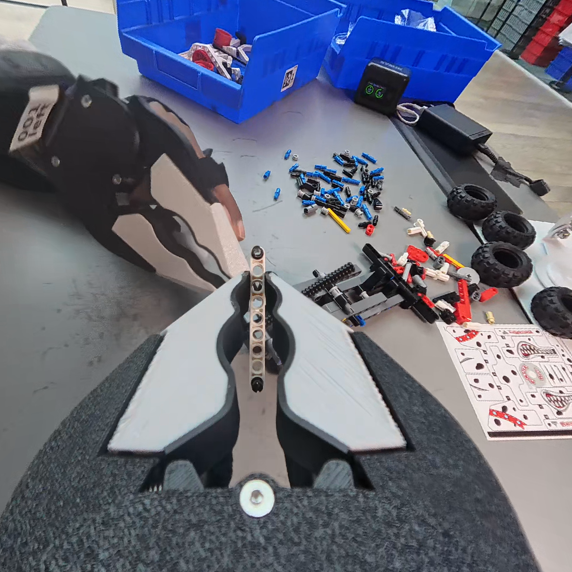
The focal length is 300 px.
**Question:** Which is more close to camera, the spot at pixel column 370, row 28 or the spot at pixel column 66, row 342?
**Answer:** spot at pixel column 66, row 342

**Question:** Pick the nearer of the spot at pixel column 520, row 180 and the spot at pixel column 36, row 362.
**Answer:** spot at pixel column 36, row 362

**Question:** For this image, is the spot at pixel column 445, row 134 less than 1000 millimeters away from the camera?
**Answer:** yes

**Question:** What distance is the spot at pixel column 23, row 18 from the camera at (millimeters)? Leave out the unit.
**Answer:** 2059

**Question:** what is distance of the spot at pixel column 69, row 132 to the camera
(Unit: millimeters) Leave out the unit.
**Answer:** 177

